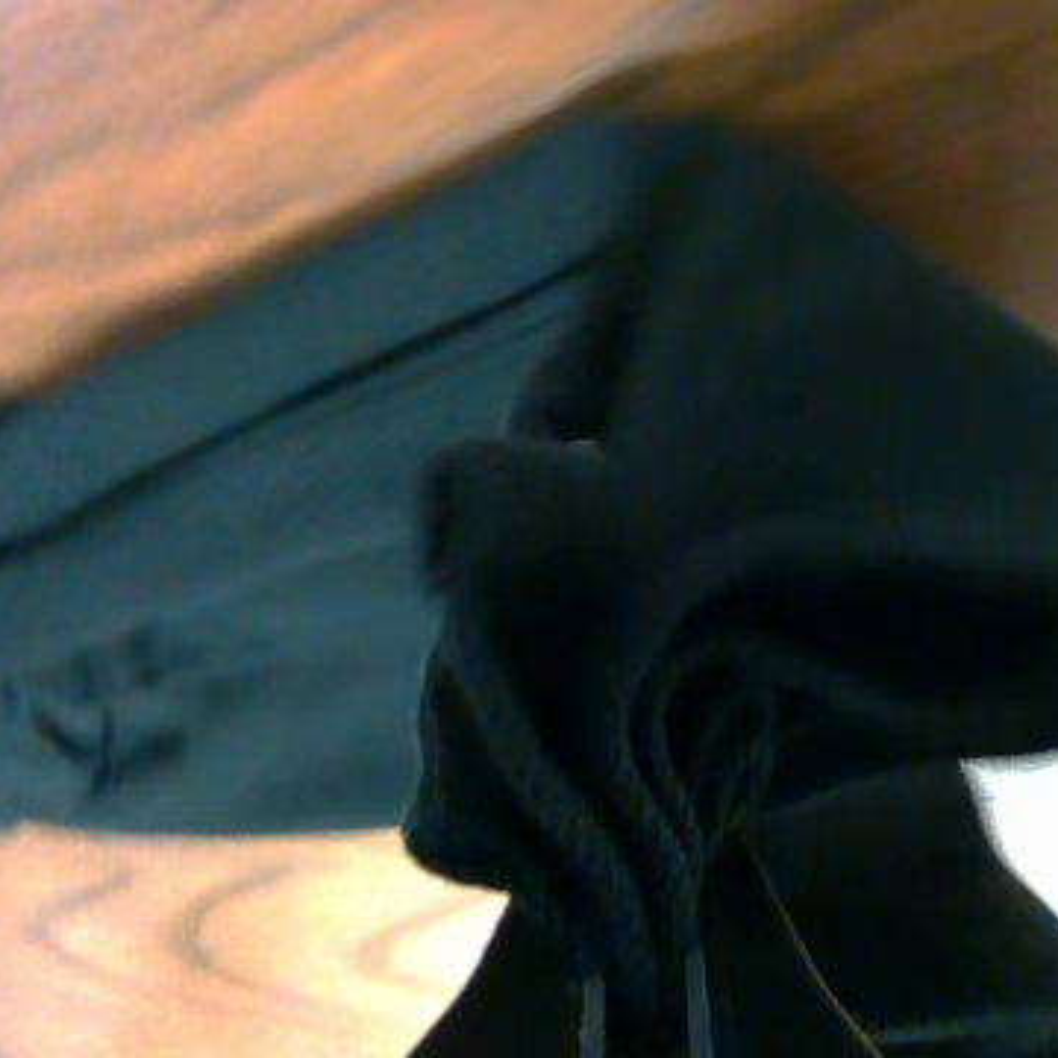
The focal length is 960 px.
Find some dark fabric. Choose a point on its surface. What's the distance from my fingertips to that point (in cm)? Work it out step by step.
Where the fingertips would meet: pixel (641, 875), depth ≈ 9.5 cm
Dark fabric: pixel (80, 627), depth ≈ 30.2 cm
Forward = object depth − fingertip depth = 30.2 − 9.5 = 20.7 cm
Right of the fingertips ≈ -17.9 cm
Down from the fingertips ≈ -0.2 cm
Distance = √(forward² + right² + down²) = √(20.7² + (-17.9)² + (-0.2)²) = 27.4 cm
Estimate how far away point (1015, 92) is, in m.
0.169
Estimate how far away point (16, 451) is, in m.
0.287
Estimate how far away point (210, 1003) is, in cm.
40.1
